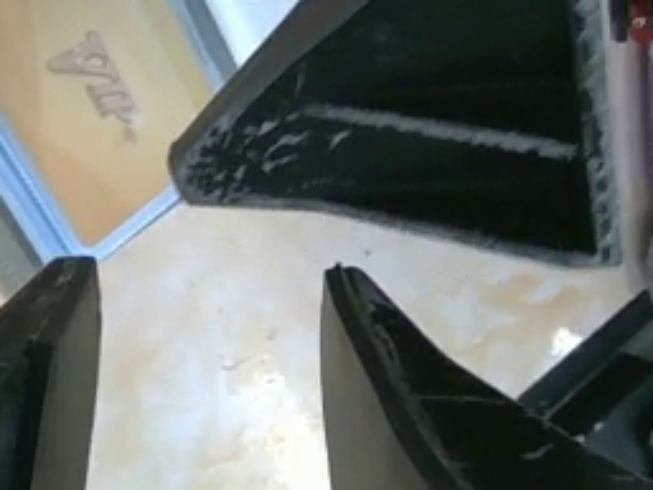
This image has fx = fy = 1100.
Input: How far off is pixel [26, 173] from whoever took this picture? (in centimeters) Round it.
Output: 27
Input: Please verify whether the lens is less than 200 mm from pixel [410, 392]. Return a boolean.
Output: True
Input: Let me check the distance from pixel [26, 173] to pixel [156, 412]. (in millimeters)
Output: 95
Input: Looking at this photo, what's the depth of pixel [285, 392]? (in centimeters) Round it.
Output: 36
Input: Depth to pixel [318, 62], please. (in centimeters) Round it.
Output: 18
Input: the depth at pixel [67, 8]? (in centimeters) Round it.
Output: 27
